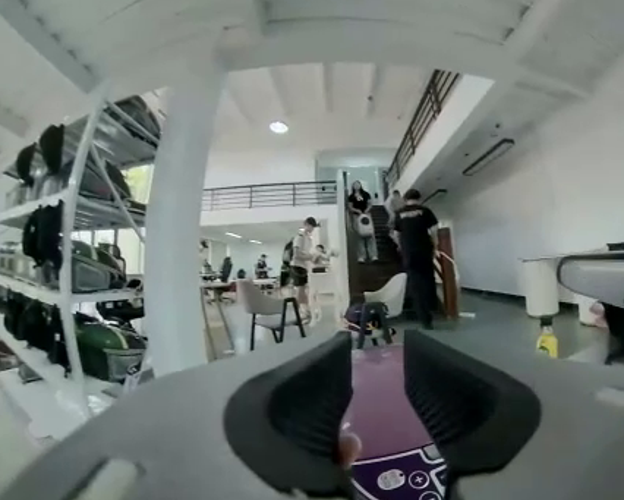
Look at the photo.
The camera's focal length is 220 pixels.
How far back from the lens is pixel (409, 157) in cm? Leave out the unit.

404

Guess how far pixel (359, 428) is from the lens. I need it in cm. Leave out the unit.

19

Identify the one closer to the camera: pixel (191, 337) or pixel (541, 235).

pixel (191, 337)

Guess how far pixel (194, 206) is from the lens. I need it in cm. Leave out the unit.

130

